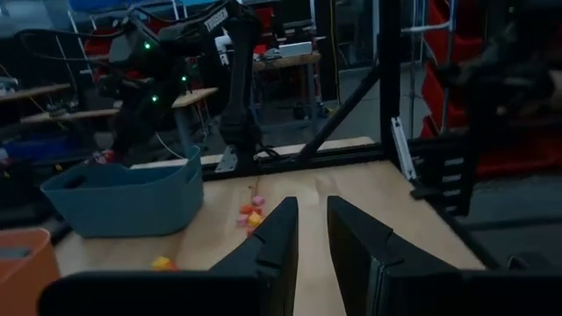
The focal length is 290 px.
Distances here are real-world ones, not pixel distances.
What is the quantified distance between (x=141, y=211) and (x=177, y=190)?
7.3 centimetres

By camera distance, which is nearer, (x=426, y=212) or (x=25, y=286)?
(x=25, y=286)

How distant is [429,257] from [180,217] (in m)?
0.53

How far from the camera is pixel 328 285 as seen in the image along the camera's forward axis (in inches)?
15.08

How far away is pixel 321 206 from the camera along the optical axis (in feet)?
1.84

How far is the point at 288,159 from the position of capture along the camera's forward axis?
29.35 inches

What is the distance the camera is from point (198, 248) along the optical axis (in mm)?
490

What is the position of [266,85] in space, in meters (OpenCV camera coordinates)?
(-0.195, -0.903, 3.425)

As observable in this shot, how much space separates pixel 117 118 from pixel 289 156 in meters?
0.43

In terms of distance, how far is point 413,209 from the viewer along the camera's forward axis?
1.691 feet

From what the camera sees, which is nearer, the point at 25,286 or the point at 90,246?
the point at 25,286

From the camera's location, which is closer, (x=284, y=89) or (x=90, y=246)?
(x=90, y=246)

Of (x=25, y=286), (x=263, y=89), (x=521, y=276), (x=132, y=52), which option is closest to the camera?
(x=521, y=276)

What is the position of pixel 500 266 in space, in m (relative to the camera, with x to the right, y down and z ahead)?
(0.286, 0.139, 0.369)

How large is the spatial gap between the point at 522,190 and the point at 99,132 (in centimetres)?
396.5

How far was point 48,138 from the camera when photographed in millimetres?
2687

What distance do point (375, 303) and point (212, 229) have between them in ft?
1.67

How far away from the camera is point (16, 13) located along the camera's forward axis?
12.528 ft

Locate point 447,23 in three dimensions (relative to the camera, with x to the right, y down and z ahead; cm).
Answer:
(77.1, -64.3, 131.7)

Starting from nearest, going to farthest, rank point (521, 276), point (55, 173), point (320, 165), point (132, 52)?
point (521, 276)
point (132, 52)
point (320, 165)
point (55, 173)

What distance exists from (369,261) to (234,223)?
1.659 ft

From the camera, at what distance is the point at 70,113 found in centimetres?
266.0

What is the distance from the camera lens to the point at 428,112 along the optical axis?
1.75 meters
